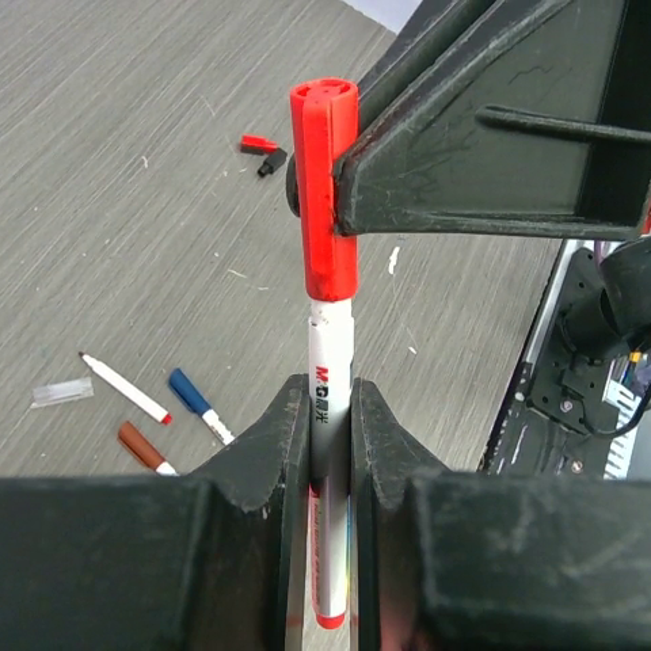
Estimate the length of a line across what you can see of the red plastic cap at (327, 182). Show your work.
Actual span ~ 4.2 cm
Opposite edges: (323, 79), (333, 299)
Span in pixels = sqrt((333 - 323)**2 + (299 - 79)**2) = 220 px
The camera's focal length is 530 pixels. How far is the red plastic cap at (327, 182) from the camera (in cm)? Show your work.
Distance = focal length * actual span / span in pixels = 530 * 4.2 / 220 = 10.1 cm
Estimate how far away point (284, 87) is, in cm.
55.7
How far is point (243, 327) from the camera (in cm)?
45.2
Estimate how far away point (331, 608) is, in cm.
15.0
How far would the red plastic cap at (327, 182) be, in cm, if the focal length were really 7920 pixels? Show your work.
Distance = focal length * actual span / span in pixels = 7920 * 4.2 / 220 = 151.2 cm
